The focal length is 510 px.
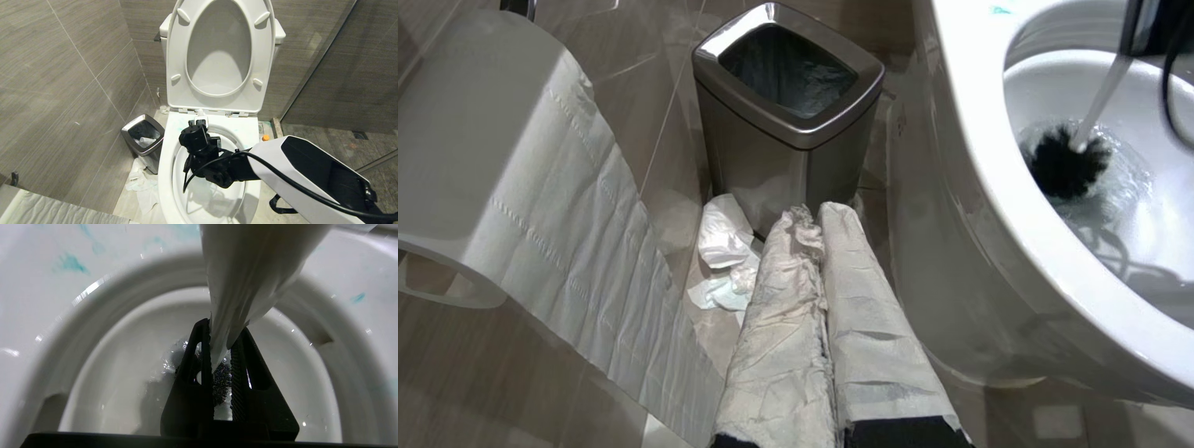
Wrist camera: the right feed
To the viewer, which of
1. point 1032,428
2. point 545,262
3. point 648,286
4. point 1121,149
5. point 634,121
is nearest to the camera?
point 545,262

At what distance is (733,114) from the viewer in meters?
0.674

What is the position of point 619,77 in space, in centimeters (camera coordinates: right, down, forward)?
(-17.6, -14.7, 50.2)

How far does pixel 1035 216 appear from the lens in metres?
0.411

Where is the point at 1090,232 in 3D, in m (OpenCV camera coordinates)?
(0.349, 0.011, 0.621)

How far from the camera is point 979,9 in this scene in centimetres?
54.6

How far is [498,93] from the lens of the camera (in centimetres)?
17.5

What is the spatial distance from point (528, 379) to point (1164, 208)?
66.6cm

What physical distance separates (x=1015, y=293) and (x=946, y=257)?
0.874 ft

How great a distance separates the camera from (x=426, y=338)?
256mm

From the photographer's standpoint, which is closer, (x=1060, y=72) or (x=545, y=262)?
(x=545, y=262)

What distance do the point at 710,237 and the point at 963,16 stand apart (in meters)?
0.505

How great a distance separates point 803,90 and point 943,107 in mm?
323

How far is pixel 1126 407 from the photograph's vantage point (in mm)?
785

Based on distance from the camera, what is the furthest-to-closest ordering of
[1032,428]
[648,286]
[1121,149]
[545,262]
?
[1032,428] → [1121,149] → [648,286] → [545,262]

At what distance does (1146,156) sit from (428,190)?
2.332 ft

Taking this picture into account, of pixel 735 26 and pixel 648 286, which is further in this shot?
pixel 735 26

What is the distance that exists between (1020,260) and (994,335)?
0.309 m

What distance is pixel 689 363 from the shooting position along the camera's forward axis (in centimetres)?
45.0

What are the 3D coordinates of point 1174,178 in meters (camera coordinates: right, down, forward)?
(0.425, -0.049, 0.596)

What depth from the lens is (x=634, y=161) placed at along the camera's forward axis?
0.562 m

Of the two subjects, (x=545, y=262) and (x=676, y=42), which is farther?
(x=676, y=42)

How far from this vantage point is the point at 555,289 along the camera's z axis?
195 mm
